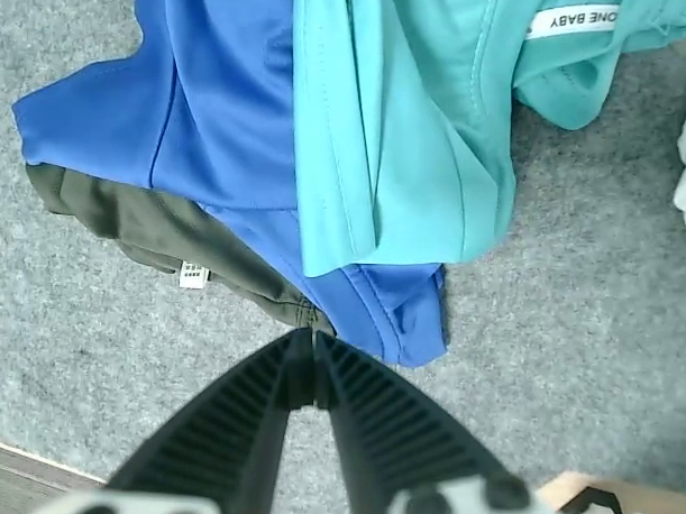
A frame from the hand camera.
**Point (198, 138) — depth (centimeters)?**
19.9 cm

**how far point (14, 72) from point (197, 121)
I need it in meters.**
0.162 m

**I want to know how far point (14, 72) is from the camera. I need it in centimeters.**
28.1 cm

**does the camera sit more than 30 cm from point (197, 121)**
nope

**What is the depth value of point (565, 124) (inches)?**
8.3 in

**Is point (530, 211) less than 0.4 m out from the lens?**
yep

